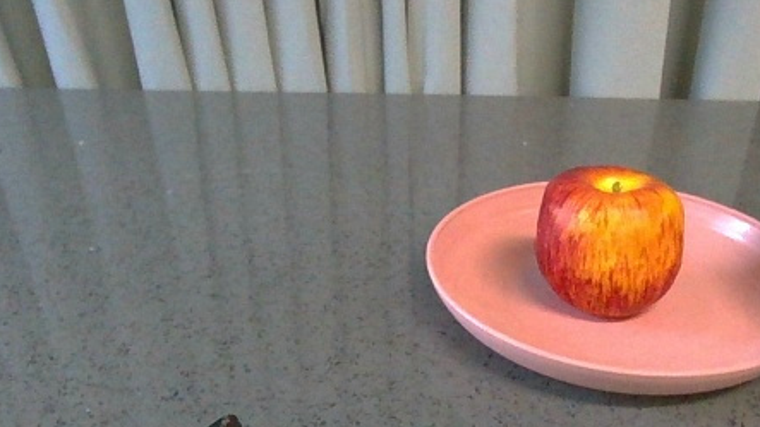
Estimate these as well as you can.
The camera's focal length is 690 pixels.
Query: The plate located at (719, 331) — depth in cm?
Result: It's about 32.9 centimeters away.
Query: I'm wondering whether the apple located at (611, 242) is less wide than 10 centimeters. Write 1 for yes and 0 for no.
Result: 1
